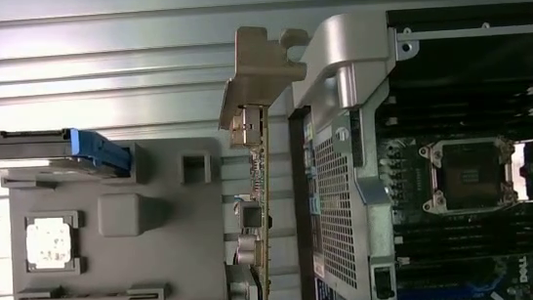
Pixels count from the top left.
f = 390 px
> Estimate the distance from the camera to the blue bracket @ [90, 146].
1. 24.8 cm 2. 53.4 cm
1
> From the camera, how far is the CPU socket @ [471, 180]?
1. 38.5 cm 2. 26.2 cm
1
> Tell me if the CPU socket @ [471, 180] would slide into a 4 cm opening without touching the sides.
1. No 2. Yes
1
> Now find how far the CPU socket @ [471, 180] is from the blue bracket @ [90, 146].
1. 36.1 cm 2. 21.4 cm
1
